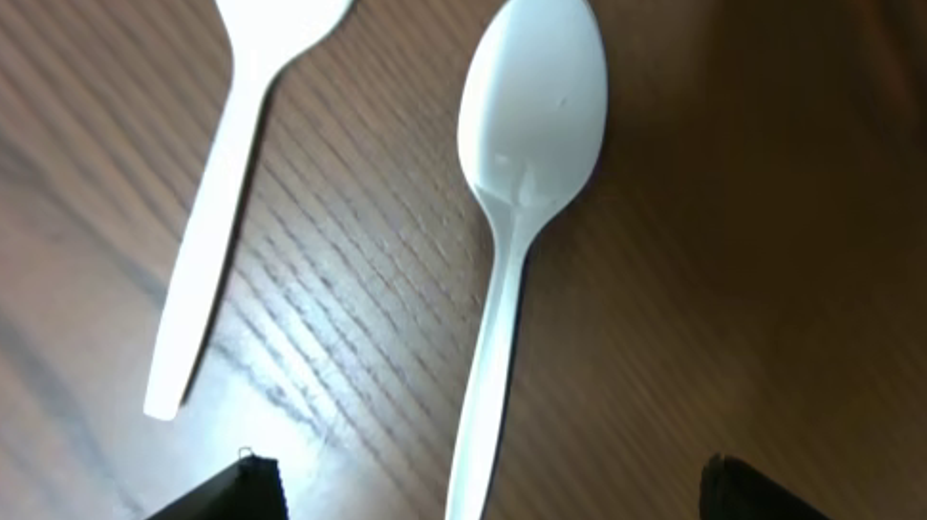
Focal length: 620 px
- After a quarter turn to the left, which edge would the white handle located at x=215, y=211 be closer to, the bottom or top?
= bottom
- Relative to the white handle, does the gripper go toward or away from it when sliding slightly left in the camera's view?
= toward
